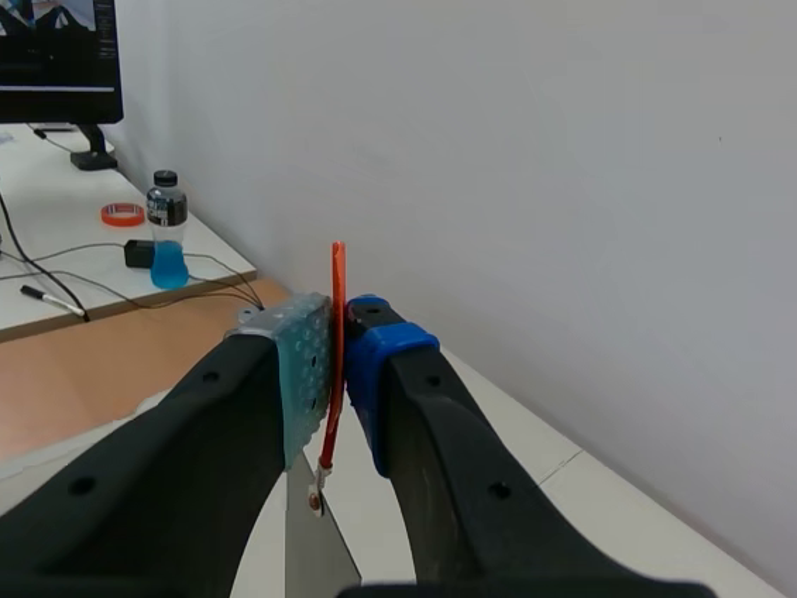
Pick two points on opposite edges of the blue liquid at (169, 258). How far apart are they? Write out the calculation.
Actual size ≈ 8.9 cm
Opposite edges: (169, 241), (169, 288)
Size in pixels = 288 − 241 = 47 px
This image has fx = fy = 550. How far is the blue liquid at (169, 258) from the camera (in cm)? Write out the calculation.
Depth = focal length × actual size ÷ size in pixels = 550 × 8.9 ÷ 47 = 104.1 cm
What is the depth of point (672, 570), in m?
0.468
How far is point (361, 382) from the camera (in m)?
0.113
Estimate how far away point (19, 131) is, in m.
1.593
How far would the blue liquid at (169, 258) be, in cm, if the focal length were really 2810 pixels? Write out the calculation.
Depth = focal length × actual size ÷ size in pixels = 2810 × 8.9 ÷ 47 = 532.1 cm
